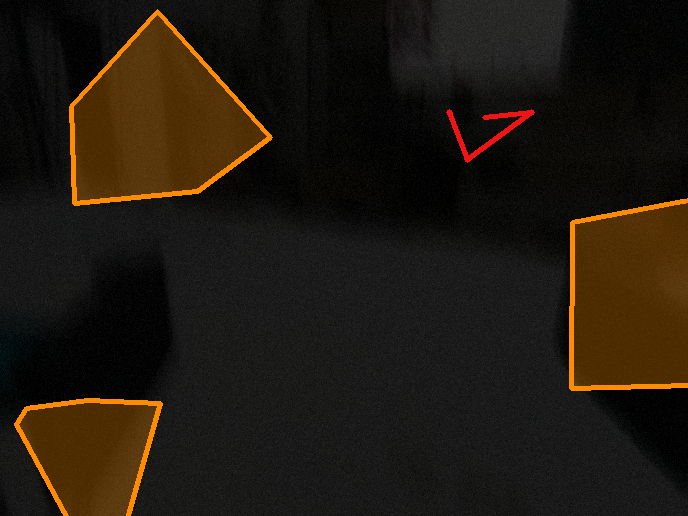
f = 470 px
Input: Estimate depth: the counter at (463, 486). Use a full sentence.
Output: The counter at (463, 486) lies at roughly 17.2 centimetres from the camera.
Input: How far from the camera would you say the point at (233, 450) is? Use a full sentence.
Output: The distance from the camera to the point at (233, 450) is 18.4 centimetres.
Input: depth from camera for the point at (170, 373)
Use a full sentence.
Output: Relative to the camera, the point at (170, 373) sits at a depth of 23.1 centimetres.
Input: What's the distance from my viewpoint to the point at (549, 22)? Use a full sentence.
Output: In camera coordinates, the point at (549, 22) has a depth of 154.4 centimetres.
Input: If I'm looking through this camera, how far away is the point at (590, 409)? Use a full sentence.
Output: Looking through the camera, the point at (590, 409) is about 21.5 centimetres away.
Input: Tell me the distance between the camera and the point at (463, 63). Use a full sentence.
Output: The estimated depth of the point at (463, 63) from the camera is 162.9 centimetres.
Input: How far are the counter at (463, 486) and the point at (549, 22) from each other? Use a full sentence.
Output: Measured point to point, the counter at (463, 486) and the point at (549, 22) are 172.5 centimetres apart.
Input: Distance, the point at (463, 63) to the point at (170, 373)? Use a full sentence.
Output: Taking depth into account, the point at (463, 63) and the point at (170, 373) are 165.3 centimetres apart.
